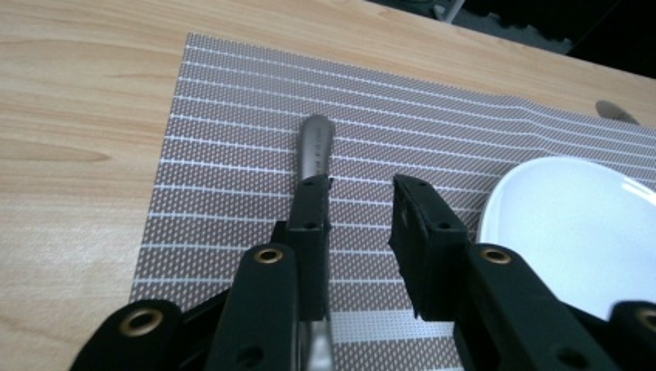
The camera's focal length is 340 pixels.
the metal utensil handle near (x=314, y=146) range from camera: 6.3 inches
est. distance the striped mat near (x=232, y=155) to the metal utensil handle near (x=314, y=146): 1.5 inches
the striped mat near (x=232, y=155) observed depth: 6.0 inches
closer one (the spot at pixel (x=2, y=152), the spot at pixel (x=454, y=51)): the spot at pixel (x=2, y=152)
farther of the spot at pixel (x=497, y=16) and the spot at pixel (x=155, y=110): the spot at pixel (x=497, y=16)
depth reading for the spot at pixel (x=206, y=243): 5.1 inches
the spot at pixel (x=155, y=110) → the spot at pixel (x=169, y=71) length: 1.1 inches
